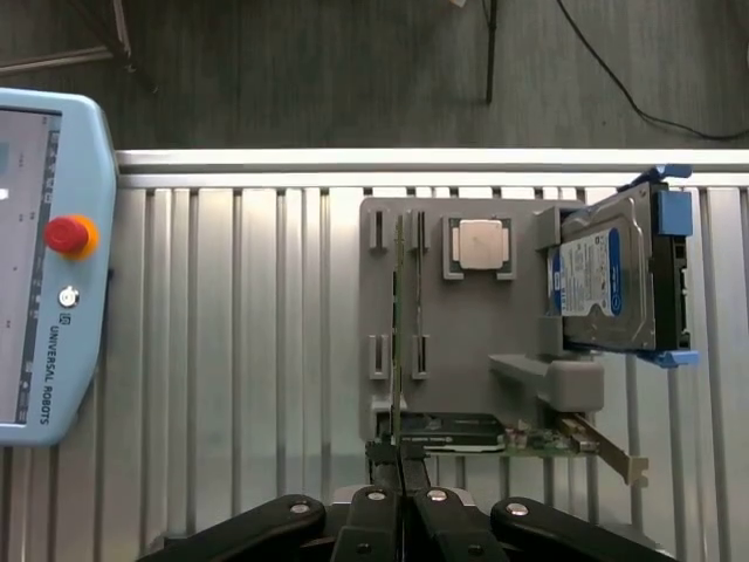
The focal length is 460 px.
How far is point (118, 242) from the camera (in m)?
0.414
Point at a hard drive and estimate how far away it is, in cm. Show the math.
Location: (617, 287)
Opposite edges: (620, 192), (620, 350)
Span in pixels = 350 - 192 = 158 px
Actual span ≈ 10.4 cm
Distance from the camera = focal length × actual span / span in pixels = 460 × 10.4 / 158 = 30.3 cm
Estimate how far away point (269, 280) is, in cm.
41.6
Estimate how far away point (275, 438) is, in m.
0.406
